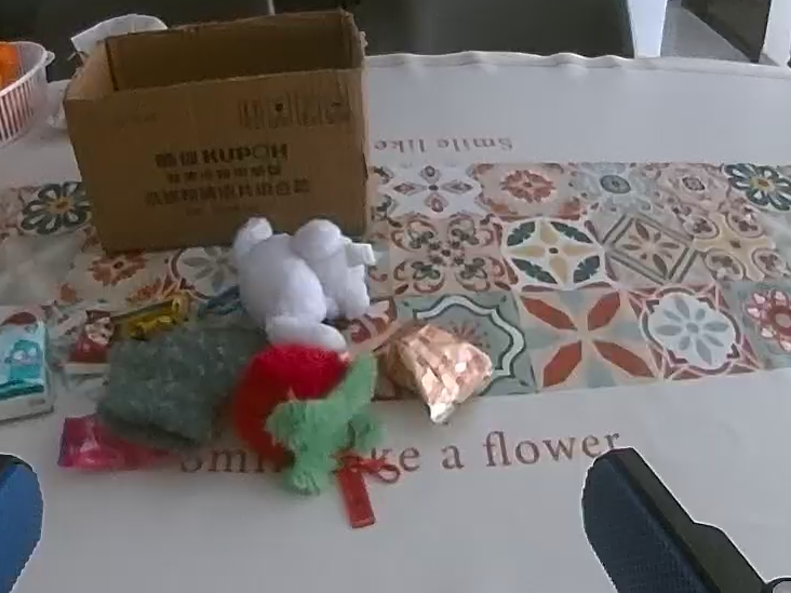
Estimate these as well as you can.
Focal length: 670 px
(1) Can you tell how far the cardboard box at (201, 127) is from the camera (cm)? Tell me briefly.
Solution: The estimated depth of the cardboard box at (201, 127) from the camera is 49.4 centimetres.
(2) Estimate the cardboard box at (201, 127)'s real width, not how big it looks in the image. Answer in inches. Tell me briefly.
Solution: Edge to edge, the cardboard box at (201, 127) spans 9.0 inches.
